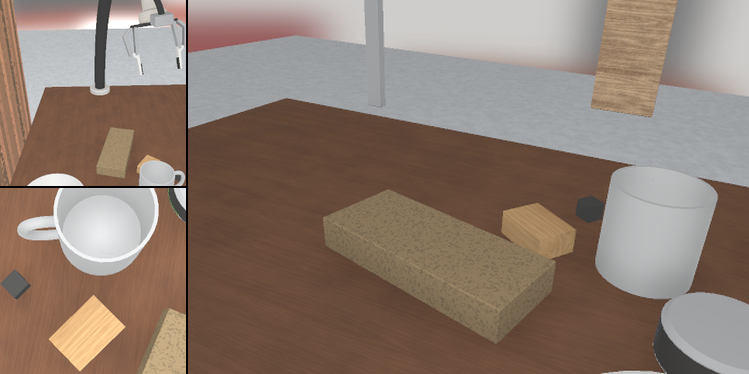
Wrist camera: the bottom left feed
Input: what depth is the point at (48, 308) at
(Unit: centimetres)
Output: 42.6 cm
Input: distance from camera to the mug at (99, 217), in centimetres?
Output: 43.4 cm
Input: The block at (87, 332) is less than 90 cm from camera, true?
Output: yes
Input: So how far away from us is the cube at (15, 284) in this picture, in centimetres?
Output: 40.7 cm
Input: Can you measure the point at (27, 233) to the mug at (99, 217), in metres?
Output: 0.085 m
